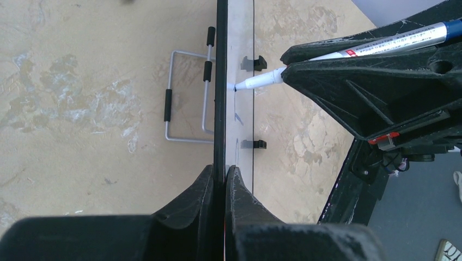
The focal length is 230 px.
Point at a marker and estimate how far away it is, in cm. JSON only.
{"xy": [430, 35], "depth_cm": 12.8}
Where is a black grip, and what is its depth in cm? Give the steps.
Location: (167, 111)
Endpoints: (167, 121), (169, 89)
Size in the image = √((169 - 167)² + (121 - 89)²) = 32 px
Physical size ≈ 5.2 cm
Distance = focal length · physical size / size in the image = 230 · 5.2 / 32 = 37.4 cm
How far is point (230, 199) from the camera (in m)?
0.090
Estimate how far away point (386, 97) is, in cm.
14.4
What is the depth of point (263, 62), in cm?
42.5
